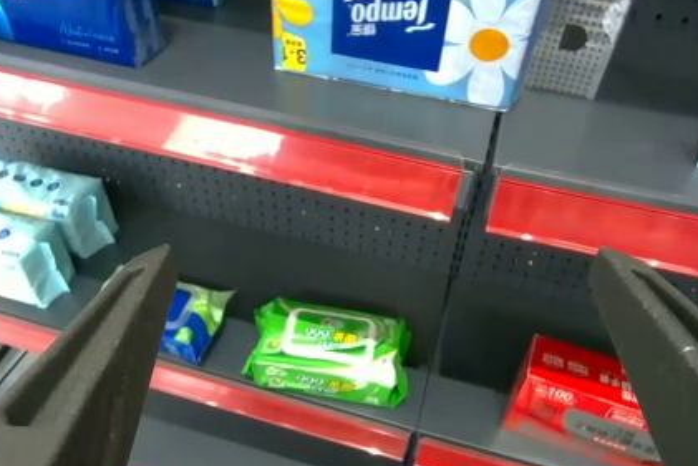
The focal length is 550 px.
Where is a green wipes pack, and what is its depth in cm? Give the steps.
Position in the image: (325, 349)
Edge pixels: (258, 339), (401, 365)
Size in pixels = sqrt((401 - 258)**2 + (365 - 339)**2) = 145 px
Real size ~ 17.6 cm
Distance = focal length * real size / size in pixels = 550 * 17.6 / 145 = 66.8 cm
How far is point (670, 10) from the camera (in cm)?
51.6
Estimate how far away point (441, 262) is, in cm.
72.0
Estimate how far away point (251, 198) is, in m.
0.75
